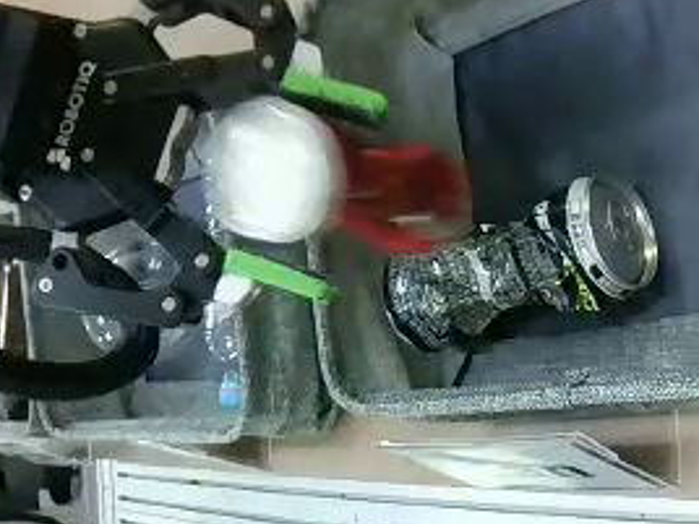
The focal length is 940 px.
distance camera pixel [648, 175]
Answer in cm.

About 42 cm.

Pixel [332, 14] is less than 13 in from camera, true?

no

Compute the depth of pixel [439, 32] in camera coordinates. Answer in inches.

I'd estimate 20 in.

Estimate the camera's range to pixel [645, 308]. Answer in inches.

16 in or so.

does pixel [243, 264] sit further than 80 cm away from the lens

no

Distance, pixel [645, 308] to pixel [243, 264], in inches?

Roughly 8 in in a straight line.

